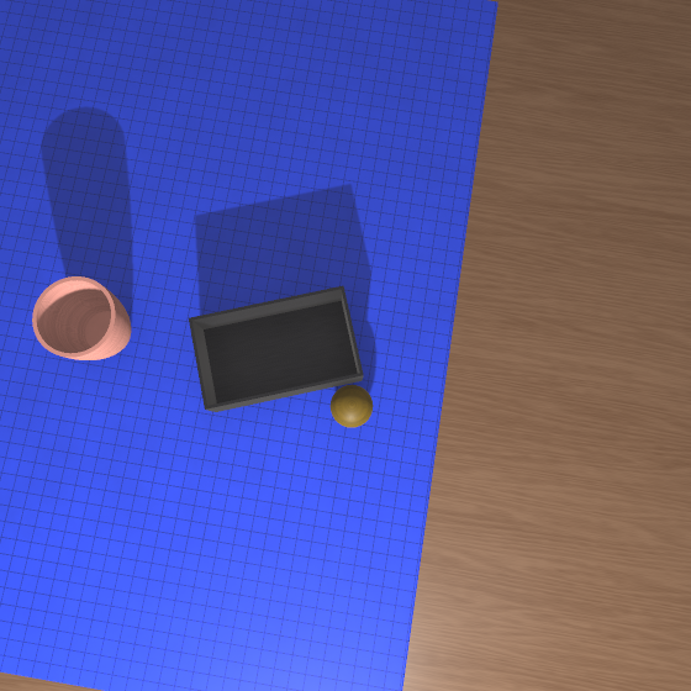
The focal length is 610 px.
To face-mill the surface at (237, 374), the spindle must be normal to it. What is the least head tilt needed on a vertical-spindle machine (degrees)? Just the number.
0
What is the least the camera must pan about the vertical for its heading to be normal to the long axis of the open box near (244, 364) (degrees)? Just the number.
12
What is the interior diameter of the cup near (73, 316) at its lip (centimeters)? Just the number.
8.9
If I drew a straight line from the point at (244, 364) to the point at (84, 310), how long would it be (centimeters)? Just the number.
22.4
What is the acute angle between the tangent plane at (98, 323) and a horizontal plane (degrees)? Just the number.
1
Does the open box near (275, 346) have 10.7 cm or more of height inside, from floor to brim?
no
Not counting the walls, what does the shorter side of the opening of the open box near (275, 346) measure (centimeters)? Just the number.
10.9
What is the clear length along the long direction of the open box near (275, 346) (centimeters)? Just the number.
19.1
